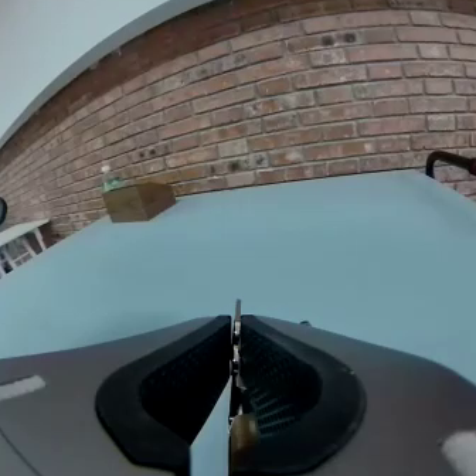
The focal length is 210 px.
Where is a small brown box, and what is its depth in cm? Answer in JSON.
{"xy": [136, 203], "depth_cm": 61.9}
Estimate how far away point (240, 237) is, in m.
0.418
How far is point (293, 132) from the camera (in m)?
0.656
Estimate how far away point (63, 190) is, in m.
1.101
